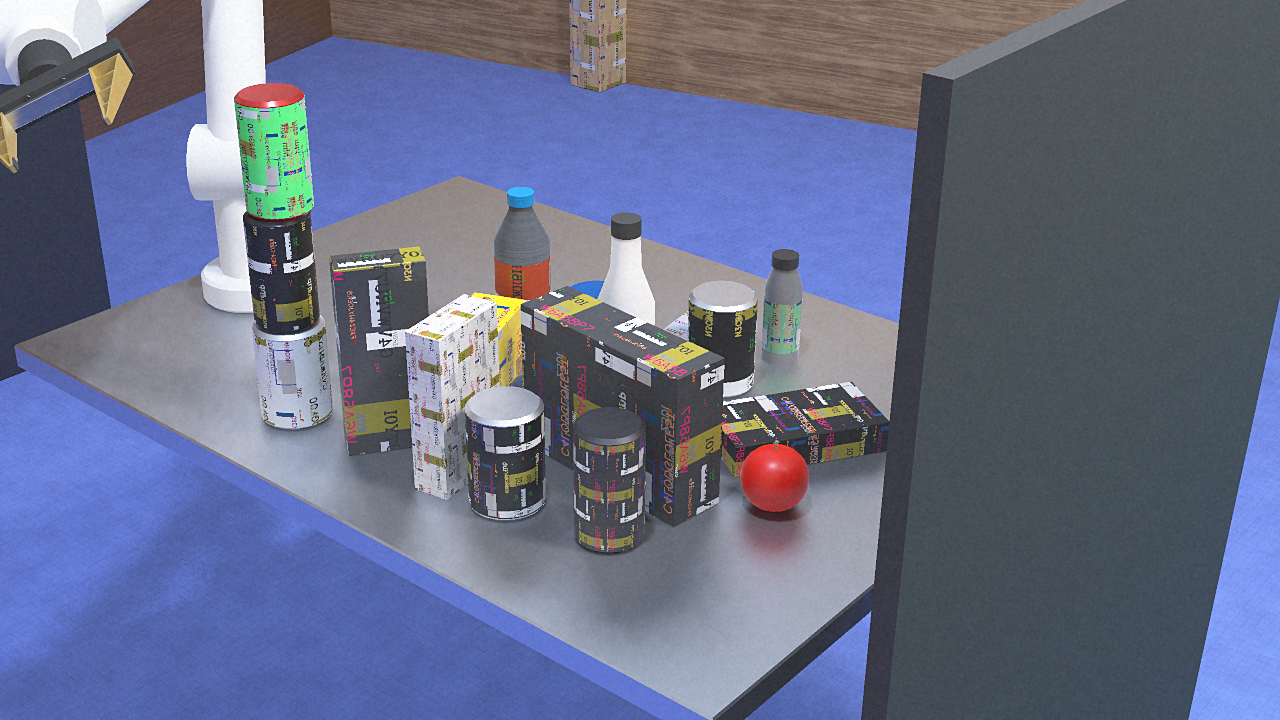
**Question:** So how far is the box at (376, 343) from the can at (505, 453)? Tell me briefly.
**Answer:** About 19 cm.

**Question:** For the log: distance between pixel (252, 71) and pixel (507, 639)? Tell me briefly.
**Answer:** About 100 cm apart.

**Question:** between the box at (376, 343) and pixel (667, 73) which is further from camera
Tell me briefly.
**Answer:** Looks like pixel (667, 73).

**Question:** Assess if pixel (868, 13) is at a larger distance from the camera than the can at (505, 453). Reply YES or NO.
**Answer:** YES

